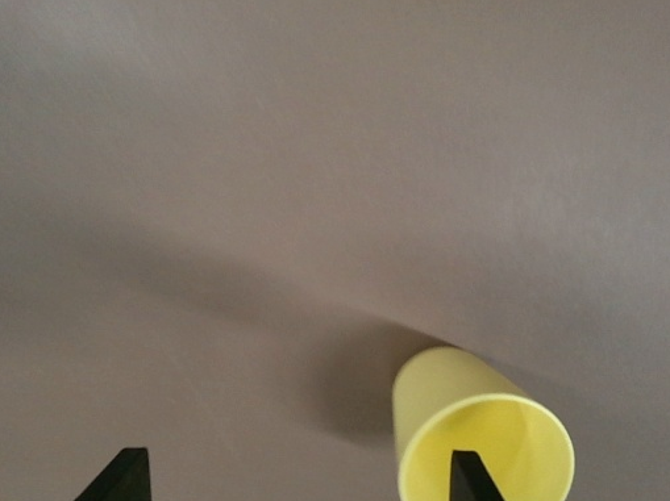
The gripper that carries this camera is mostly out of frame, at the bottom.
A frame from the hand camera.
From the end effector fingertips to the cup near <454, 401> it is 0.066 m.
